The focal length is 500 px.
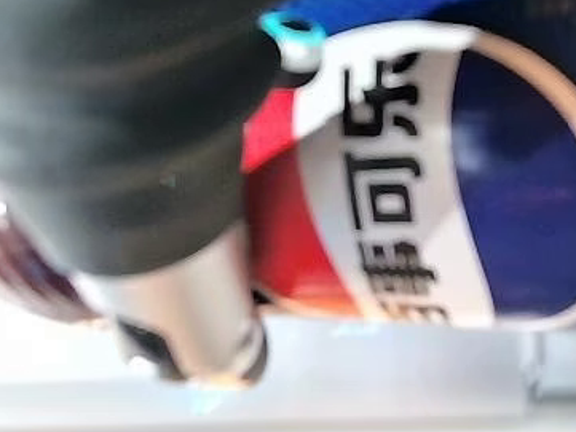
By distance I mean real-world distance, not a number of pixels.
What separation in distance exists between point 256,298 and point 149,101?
0.172ft

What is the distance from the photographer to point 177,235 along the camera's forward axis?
0.235ft

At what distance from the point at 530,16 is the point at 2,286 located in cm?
11.6

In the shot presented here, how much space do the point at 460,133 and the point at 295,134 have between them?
26 mm

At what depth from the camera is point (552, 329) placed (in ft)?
0.27

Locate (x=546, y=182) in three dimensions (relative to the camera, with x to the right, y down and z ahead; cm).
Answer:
(3.8, -0.5, 7.0)

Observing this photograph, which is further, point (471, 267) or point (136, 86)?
point (471, 267)

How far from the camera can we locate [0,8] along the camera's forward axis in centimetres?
4.9

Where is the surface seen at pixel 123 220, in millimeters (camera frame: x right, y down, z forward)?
(-21, 1, 68)

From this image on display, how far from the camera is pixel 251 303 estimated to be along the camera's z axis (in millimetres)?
94

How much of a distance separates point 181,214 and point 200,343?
0.098 ft

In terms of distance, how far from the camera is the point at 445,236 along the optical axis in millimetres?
78

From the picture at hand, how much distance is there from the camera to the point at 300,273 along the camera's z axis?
0.09 metres

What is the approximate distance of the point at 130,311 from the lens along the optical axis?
3.25 inches

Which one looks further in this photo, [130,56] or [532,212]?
[532,212]

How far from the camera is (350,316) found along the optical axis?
0.09 metres

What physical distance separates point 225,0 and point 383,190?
0.04 m

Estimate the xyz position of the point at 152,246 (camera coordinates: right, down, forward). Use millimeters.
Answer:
(-18, 4, 72)

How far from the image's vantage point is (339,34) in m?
0.08

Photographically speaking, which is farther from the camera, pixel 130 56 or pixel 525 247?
pixel 525 247

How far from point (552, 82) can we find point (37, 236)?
7.6 centimetres
